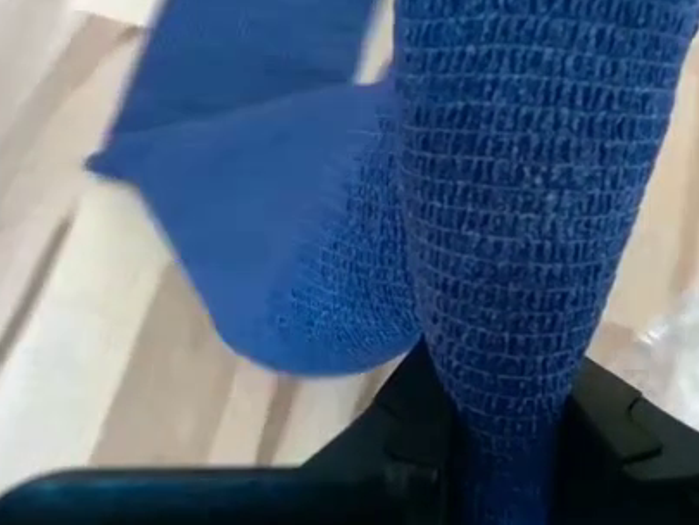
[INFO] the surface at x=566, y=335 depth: 0.068 metres
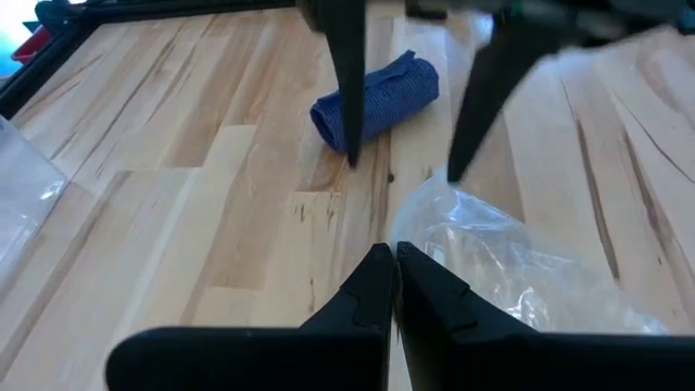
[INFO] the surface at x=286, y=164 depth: 0.303 metres
